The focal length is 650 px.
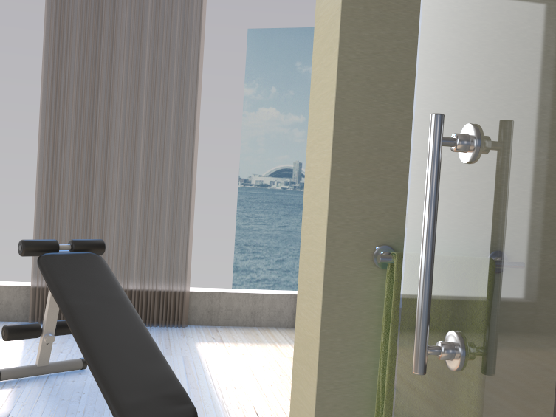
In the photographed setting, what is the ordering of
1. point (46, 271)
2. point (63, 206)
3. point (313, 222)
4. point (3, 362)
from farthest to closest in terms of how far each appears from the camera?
point (63, 206) > point (3, 362) > point (46, 271) > point (313, 222)

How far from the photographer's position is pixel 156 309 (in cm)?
481

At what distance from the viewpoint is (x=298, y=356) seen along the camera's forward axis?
1.38 m

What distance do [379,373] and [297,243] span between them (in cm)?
3397

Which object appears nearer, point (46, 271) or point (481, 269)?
point (481, 269)

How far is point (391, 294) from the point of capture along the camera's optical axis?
123 cm

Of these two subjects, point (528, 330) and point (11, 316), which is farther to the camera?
point (11, 316)

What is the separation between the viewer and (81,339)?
2777 mm

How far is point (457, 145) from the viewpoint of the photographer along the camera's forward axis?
74 cm

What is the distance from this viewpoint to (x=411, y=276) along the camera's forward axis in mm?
896

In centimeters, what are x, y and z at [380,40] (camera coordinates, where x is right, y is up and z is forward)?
(19, 32, 123)

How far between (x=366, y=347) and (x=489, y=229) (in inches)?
23.7

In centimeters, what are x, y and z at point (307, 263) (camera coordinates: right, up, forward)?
(6, -11, 135)

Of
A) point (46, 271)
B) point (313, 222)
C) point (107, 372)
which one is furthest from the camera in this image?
point (46, 271)

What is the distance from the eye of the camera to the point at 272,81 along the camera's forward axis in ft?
117

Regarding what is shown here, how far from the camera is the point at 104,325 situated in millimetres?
2901

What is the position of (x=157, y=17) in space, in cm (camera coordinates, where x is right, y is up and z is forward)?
(-87, 139, 475)

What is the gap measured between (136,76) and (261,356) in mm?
2176

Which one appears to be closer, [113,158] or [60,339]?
[60,339]

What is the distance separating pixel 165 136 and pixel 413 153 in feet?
13.2

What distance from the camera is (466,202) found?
2.48ft

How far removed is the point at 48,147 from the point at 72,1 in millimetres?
1046

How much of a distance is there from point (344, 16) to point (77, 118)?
379 cm
